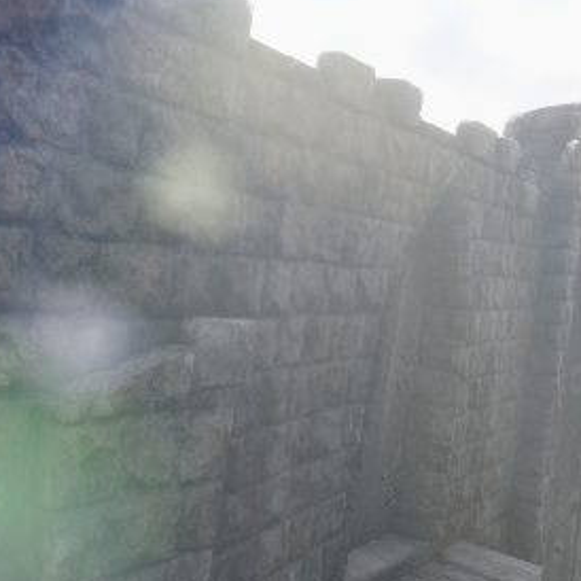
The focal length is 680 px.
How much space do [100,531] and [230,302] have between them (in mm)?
1669

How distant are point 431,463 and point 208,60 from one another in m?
5.83

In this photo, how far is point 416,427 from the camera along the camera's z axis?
8.37m

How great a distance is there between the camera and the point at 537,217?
33.7 ft

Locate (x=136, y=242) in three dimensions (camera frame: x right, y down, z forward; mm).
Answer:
(-880, -275, 3748)

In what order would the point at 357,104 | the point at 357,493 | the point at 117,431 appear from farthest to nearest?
the point at 357,493 > the point at 357,104 > the point at 117,431

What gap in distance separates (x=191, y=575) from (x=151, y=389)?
1323 millimetres

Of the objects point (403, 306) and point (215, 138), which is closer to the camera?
point (215, 138)

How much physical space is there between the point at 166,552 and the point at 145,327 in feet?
4.28

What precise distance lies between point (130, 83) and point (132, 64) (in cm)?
10

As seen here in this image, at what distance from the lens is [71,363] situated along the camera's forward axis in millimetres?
3474

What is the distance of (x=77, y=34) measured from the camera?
3236 millimetres

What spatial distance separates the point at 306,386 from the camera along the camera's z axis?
18.6 feet

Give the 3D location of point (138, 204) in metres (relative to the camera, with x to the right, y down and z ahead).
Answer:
(-0.86, -0.49, 3.72)

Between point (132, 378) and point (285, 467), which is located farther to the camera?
point (285, 467)

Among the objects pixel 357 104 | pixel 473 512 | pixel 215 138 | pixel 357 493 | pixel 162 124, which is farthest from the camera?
pixel 473 512

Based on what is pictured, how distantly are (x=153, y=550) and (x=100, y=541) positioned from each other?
1.47ft

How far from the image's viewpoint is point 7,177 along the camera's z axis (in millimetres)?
2992

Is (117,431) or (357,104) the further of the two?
(357,104)

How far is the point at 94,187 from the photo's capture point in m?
3.46

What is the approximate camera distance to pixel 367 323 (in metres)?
6.41

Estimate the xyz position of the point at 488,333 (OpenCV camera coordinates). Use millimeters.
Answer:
(2339, 504, 9200)

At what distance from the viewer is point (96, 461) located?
3.38m
